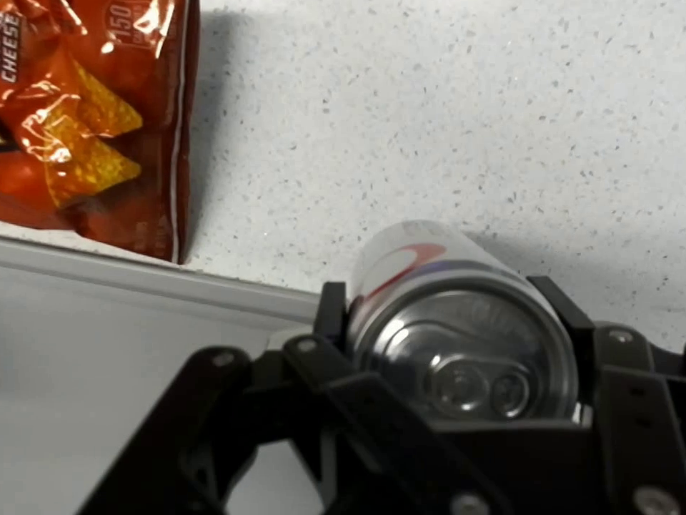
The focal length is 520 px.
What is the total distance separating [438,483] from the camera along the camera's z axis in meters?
0.07

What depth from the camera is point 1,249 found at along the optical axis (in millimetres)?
270

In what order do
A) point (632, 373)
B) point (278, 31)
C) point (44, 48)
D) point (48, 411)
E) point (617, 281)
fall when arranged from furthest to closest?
point (48, 411) → point (617, 281) → point (278, 31) → point (44, 48) → point (632, 373)

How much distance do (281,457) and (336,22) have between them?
0.764 feet

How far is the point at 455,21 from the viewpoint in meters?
0.24

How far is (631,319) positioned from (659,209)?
5.8 cm

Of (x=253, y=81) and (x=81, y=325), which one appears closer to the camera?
(x=253, y=81)

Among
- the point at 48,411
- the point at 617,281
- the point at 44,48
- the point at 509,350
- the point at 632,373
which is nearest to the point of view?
the point at 632,373

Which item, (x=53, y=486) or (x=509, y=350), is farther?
(x=53, y=486)

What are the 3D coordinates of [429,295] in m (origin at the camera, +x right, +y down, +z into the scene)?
(0.022, 0.010, 0.134)

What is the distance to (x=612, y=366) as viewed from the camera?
11.0cm

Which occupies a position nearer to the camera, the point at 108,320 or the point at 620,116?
the point at 620,116

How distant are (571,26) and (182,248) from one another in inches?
8.29

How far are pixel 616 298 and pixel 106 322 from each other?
0.27 m

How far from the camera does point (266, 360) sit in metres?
0.12

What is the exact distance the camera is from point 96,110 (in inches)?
8.30

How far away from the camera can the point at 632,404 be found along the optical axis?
0.10 m

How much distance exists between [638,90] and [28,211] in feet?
0.92

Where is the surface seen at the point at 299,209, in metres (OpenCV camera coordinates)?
(-0.022, -0.024, 0.264)

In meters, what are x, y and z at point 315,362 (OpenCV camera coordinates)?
(-0.006, 0.023, 0.117)

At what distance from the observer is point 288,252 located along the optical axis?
0.27 m

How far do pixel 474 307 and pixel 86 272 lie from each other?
0.712 feet

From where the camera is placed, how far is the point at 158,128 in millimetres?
221
